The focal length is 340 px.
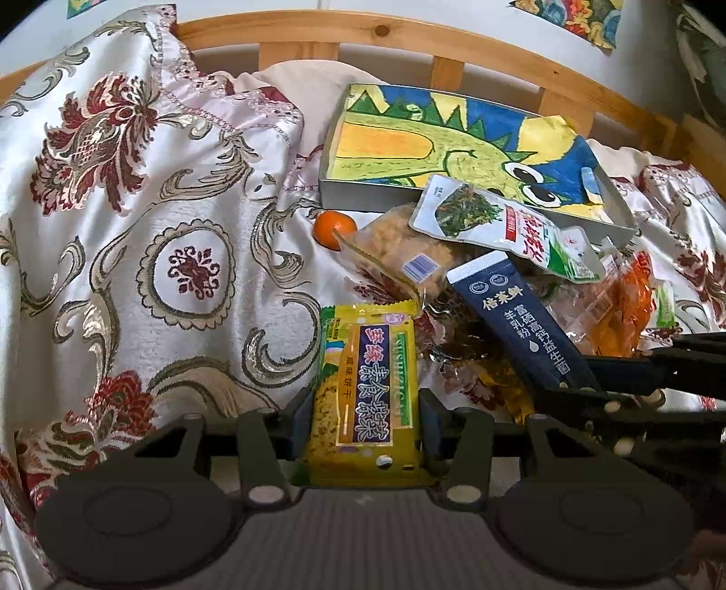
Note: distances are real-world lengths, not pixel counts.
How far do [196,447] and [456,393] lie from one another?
14.4 centimetres

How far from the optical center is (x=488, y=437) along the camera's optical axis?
80 millimetres

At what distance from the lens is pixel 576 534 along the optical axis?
41 millimetres

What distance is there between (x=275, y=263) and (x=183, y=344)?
104mm

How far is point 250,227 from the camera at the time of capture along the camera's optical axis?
220 millimetres

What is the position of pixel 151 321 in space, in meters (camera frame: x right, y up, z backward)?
(-0.103, -0.003, -0.138)

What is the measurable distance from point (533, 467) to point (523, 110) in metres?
0.574

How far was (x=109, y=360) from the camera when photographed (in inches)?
4.70

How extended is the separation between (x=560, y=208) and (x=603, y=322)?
196mm

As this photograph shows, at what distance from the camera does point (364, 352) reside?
164 mm

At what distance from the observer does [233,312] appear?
0.187 m

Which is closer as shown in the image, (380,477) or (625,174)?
(380,477)

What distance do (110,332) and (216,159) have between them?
174 mm

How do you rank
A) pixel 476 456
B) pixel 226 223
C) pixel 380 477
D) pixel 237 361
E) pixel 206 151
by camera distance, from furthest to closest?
pixel 206 151
pixel 226 223
pixel 237 361
pixel 380 477
pixel 476 456

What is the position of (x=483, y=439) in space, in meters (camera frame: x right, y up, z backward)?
(0.031, -0.032, -0.079)

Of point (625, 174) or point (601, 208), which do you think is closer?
point (601, 208)

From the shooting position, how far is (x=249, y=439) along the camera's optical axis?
0.079 m

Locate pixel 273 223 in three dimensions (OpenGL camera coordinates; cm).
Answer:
(-6.8, 6.7, -23.6)

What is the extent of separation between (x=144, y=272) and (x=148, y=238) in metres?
0.028

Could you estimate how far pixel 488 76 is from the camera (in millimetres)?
403

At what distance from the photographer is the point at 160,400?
4.67 inches

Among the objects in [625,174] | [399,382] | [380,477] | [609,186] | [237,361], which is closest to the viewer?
[380,477]

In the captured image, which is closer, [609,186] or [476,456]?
[476,456]
